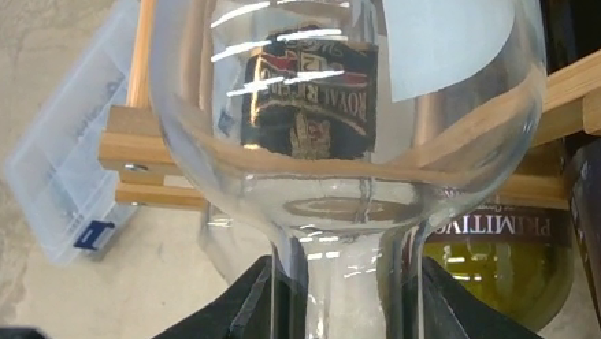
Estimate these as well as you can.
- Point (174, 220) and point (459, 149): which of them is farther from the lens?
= point (174, 220)
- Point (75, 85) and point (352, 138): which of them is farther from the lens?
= point (75, 85)
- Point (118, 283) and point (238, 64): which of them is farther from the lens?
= point (118, 283)
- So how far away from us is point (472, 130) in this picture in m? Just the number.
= 0.112
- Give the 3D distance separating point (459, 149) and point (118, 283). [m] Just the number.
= 0.457
